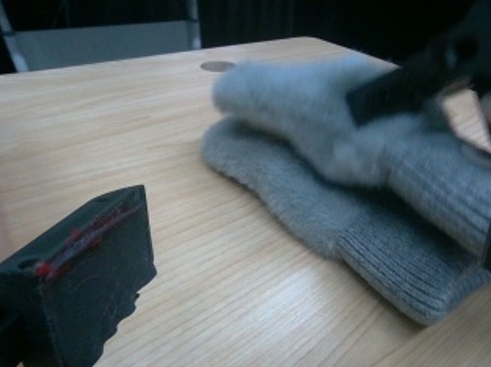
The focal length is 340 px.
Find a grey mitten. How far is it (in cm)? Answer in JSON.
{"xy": [355, 223], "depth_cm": 18.8}
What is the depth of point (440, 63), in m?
0.128
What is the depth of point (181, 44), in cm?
132.7
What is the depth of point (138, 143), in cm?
28.8
